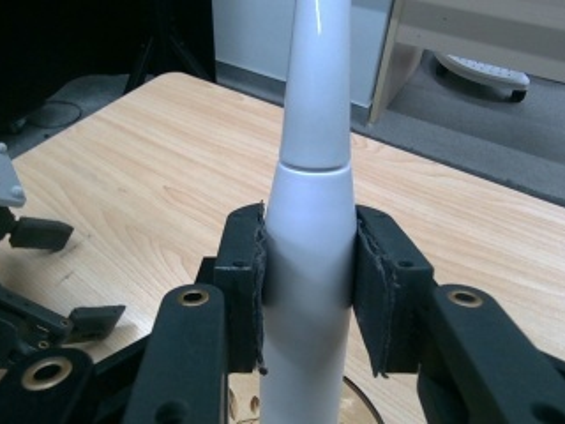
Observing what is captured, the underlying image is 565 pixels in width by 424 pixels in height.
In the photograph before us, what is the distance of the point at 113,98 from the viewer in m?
1.486

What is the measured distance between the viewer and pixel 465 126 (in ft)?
4.661

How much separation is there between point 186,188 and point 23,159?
0.588 feet

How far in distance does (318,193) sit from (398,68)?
1.489m

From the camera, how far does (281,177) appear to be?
0.087 metres

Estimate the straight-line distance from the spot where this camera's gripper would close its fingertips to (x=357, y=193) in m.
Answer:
0.262

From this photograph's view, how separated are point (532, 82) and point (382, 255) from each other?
6.459 ft

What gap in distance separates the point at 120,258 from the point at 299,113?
269 millimetres

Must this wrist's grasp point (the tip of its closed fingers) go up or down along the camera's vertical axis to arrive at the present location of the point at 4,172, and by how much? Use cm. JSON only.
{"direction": "up", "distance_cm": 2.8}

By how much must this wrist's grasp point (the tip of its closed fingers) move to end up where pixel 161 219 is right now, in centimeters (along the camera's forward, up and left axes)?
(22.4, -0.1, 11.3)

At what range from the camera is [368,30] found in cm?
122.0

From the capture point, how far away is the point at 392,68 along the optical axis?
4.420 feet

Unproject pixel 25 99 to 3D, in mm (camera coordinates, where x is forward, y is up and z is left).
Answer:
(1282, 384, 880)

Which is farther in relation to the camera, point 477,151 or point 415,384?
point 477,151

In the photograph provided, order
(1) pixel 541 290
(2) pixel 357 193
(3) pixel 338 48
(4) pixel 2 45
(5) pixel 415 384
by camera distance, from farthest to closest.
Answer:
(4) pixel 2 45 → (2) pixel 357 193 → (1) pixel 541 290 → (5) pixel 415 384 → (3) pixel 338 48

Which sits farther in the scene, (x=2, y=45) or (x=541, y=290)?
(x=2, y=45)

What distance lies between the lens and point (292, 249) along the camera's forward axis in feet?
0.287

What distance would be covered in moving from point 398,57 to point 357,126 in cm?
27.1

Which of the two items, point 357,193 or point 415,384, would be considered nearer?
point 415,384

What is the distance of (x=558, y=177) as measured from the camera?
124.0 centimetres

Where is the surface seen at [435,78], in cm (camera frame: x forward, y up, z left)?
(166.2, 57.5, -65.7)

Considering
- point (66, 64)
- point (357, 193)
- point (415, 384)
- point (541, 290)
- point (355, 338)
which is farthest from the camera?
point (66, 64)

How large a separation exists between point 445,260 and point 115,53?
1.543 metres

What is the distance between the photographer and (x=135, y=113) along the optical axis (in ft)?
1.463

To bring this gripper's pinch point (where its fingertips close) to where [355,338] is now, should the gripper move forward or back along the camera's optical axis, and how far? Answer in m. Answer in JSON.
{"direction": "forward", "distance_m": 0.155}

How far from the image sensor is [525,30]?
3.377ft

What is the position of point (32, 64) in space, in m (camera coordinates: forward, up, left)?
(1.246, 0.491, 0.832)
